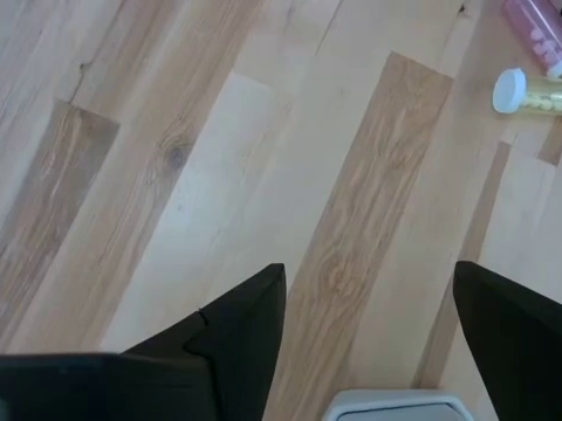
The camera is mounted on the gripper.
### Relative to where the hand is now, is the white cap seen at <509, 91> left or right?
right

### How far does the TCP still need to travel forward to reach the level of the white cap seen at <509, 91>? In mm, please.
151 millimeters

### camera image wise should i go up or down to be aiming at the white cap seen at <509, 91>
up

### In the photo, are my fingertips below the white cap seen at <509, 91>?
yes

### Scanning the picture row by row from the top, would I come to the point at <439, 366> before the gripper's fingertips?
no

